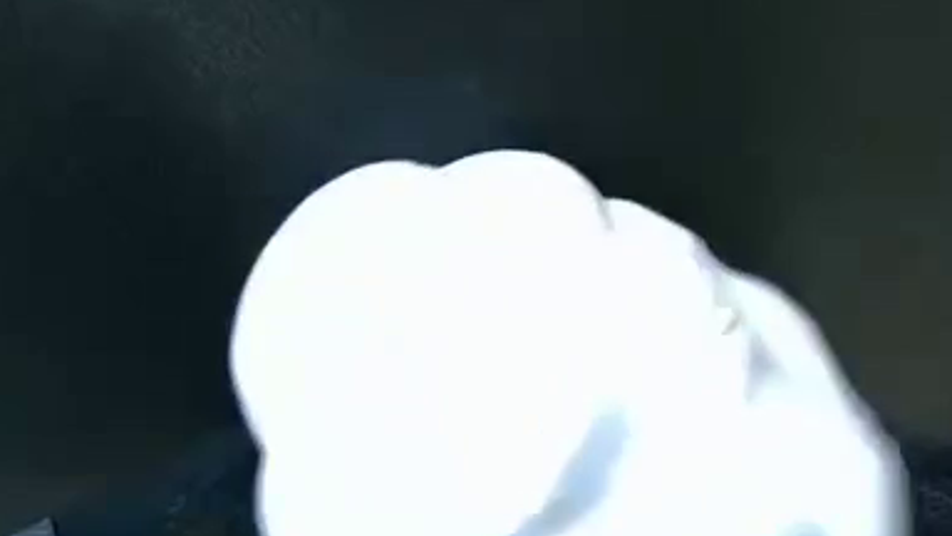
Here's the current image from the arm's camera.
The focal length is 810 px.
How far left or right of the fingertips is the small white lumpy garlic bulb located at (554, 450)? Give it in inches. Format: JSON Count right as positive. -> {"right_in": -0.2}
